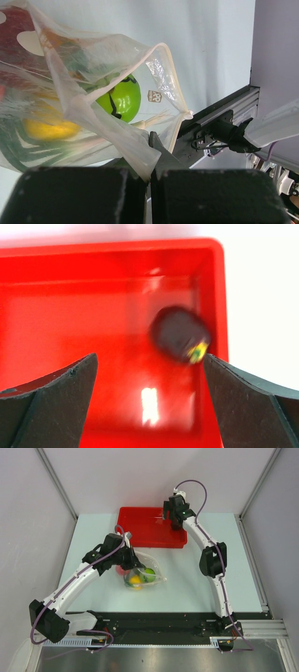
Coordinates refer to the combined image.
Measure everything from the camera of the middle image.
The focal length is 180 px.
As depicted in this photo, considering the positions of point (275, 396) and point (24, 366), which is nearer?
point (275, 396)

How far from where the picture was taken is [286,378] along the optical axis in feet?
0.925

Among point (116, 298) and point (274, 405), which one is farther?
point (116, 298)

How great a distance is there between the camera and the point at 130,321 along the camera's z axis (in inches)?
12.03

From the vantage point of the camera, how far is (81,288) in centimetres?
31.8

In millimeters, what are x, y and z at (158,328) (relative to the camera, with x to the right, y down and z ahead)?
(11, -10, 262)

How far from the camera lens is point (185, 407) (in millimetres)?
283

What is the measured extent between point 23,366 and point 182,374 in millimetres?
272

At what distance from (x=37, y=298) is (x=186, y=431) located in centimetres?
33.4

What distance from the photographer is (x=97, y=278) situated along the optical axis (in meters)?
0.313

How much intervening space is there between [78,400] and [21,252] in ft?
0.841

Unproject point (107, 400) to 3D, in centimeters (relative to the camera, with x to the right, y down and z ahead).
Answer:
(-7.1, 10.6, 29.7)

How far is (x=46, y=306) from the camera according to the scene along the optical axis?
1.052 feet

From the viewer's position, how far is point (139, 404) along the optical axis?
292mm

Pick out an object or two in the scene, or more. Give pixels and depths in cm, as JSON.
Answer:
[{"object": "red tray", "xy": [70, 317], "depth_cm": 31.5}]

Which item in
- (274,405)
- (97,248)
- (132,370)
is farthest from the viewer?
(132,370)

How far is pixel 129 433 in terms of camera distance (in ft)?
0.932
